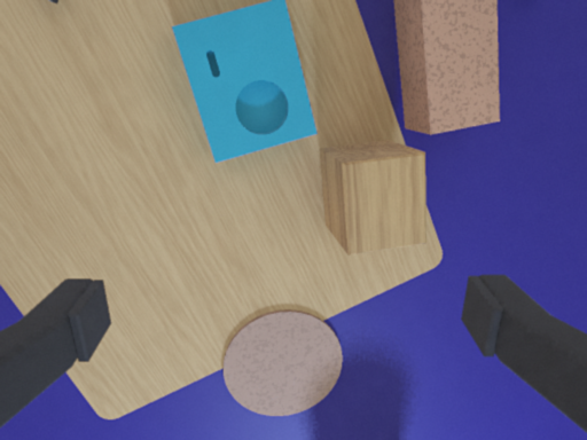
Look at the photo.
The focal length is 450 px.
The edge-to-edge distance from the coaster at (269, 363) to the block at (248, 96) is 5 in.
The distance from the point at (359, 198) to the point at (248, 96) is 4 in.
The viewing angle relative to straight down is 19 deg.
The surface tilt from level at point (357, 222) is 0 deg.
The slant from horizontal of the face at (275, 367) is 0 deg.
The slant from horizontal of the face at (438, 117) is 0 deg.
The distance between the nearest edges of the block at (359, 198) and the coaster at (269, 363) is 3 in.
